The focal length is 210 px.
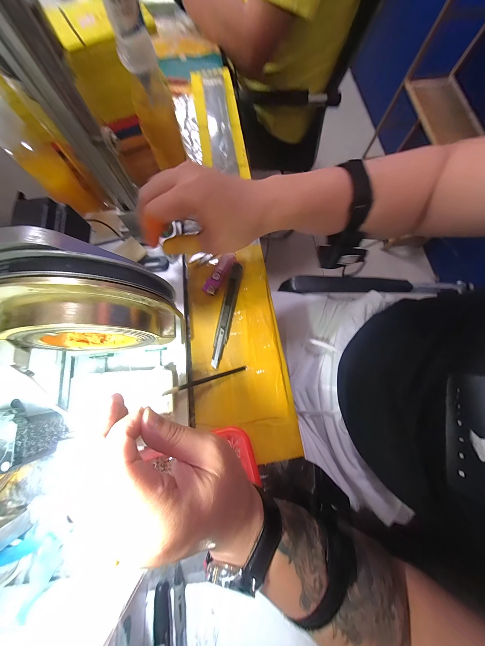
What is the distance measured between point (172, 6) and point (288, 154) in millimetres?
477

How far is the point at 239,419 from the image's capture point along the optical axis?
0.279 metres

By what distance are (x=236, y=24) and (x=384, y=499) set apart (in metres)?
0.968

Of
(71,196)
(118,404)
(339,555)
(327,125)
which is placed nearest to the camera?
(118,404)

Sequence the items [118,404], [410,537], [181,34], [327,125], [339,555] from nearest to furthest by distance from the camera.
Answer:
[118,404]
[339,555]
[410,537]
[181,34]
[327,125]

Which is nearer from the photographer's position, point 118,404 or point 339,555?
point 118,404

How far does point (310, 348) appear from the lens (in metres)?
0.454

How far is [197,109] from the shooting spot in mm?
422

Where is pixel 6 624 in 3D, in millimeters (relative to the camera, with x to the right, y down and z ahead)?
(-210, 269, 189)

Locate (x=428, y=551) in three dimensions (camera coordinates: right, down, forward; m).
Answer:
(0.302, 0.372, 0.345)

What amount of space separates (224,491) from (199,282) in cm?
26.5

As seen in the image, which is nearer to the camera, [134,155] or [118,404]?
[118,404]

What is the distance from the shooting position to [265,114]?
691 millimetres

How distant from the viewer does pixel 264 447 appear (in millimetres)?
271

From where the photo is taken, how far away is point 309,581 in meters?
0.174

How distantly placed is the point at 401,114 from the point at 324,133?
43.8 cm

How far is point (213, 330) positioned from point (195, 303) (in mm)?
53

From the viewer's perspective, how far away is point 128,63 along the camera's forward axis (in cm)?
24.2

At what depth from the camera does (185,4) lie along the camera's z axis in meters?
0.465

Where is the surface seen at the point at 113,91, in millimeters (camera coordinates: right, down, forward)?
(-178, -319, 292)

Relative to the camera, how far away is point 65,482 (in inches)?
11.05

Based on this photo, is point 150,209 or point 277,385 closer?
point 150,209

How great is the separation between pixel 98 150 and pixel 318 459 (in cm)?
56.1
